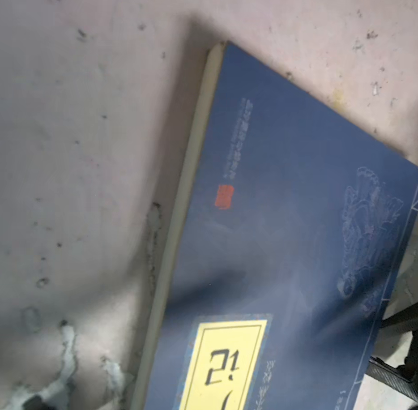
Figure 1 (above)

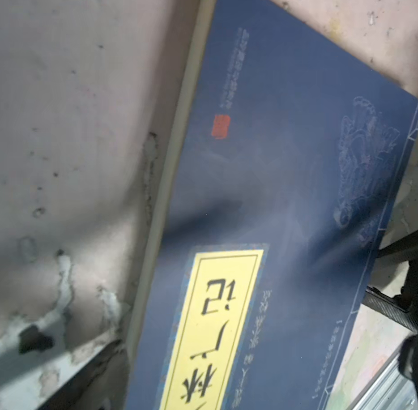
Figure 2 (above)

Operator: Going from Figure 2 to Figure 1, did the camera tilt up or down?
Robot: Up.
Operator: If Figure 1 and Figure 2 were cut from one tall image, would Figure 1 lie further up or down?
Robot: Up.
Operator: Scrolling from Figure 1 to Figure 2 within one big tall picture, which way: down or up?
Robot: Down.
